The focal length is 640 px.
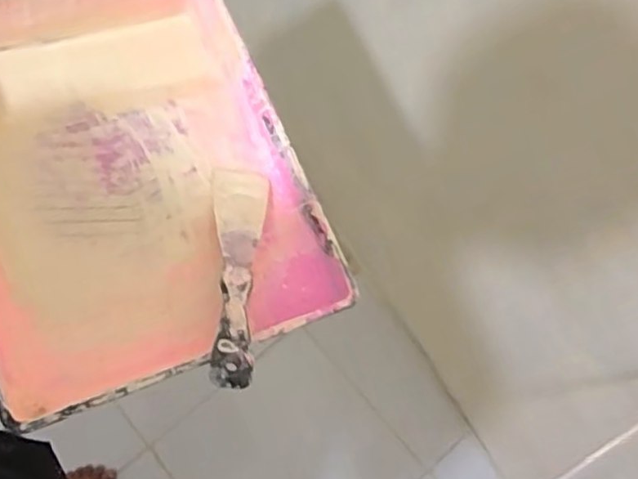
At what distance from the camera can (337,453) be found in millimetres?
1339

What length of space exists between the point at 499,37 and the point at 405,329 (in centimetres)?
69.5

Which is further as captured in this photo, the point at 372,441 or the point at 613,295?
the point at 372,441

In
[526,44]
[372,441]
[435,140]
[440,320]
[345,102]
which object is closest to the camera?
[526,44]

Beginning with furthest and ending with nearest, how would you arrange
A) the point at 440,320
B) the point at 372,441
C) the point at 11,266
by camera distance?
the point at 372,441, the point at 440,320, the point at 11,266

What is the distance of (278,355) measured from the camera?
1.355m

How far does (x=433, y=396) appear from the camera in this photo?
1368 millimetres

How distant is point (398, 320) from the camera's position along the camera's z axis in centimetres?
134.1

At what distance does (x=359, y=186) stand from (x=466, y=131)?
29.5cm

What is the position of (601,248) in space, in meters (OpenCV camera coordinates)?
(0.332, 0.010, 0.780)

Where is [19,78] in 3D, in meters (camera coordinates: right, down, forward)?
(-0.273, -0.146, 0.568)

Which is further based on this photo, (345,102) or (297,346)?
(297,346)

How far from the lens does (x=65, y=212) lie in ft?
1.650

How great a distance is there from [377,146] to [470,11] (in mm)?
305

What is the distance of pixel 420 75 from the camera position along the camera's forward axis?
965 millimetres

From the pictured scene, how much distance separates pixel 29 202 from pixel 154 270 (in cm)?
11.2

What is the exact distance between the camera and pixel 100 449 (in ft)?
4.104

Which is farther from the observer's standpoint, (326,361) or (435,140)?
(326,361)

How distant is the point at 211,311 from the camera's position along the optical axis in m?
0.503

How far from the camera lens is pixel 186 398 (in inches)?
51.79

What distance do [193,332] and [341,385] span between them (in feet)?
2.983

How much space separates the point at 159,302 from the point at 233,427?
897mm

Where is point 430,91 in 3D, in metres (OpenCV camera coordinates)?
(0.164, -0.216, 0.955)
